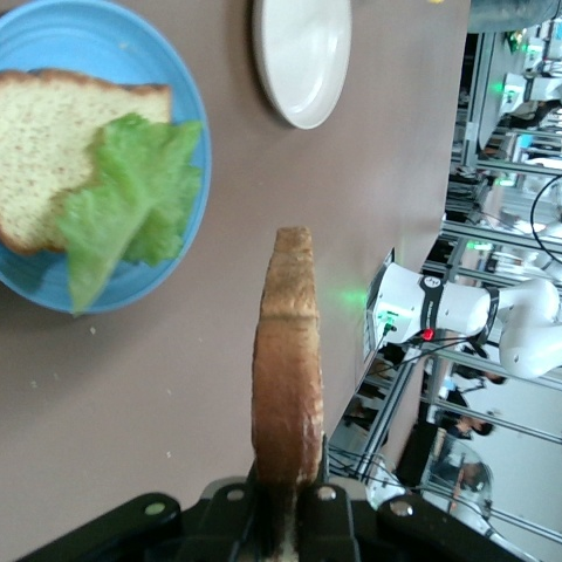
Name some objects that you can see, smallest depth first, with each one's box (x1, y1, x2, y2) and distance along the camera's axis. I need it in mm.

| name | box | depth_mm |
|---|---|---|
| green lettuce leaf | [57, 114, 201, 314] | 293 |
| white plate | [253, 0, 351, 129] | 522 |

